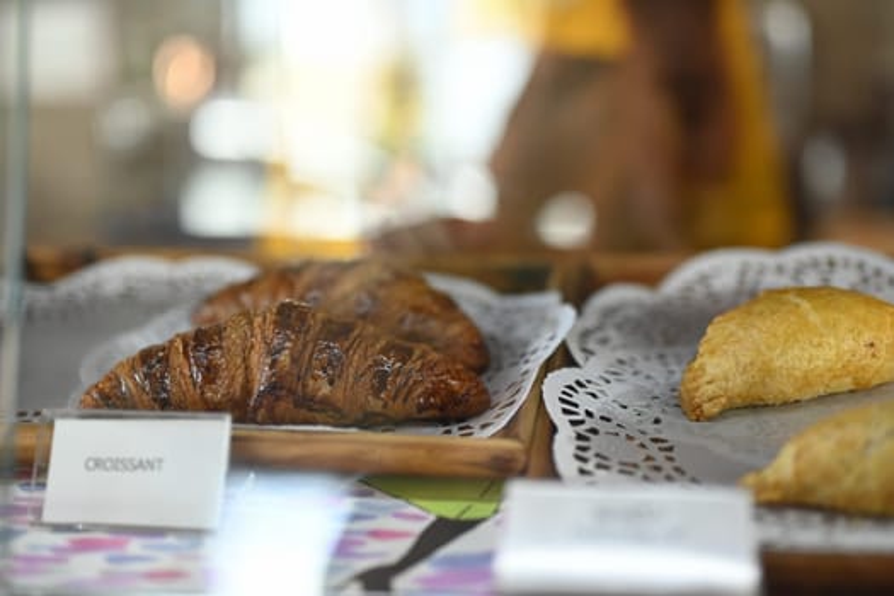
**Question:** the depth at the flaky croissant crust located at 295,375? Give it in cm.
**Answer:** I'd say 65.9 cm.

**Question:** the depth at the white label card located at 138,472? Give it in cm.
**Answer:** I'd say 58.6 cm.

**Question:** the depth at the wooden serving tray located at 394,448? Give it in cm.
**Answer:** I'd say 62.2 cm.

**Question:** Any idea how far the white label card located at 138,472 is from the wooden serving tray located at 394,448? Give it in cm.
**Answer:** ~9.3 cm

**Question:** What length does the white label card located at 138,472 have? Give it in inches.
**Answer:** Somewhere around 2.4 in.

